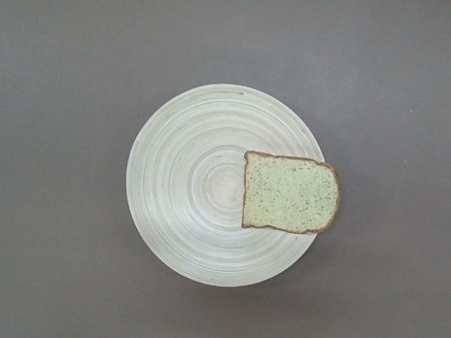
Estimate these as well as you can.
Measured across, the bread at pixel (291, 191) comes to 139 mm.
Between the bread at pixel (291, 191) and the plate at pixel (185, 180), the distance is 166 mm.
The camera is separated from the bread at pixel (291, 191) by 544 mm.
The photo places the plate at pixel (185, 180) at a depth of 579 mm.
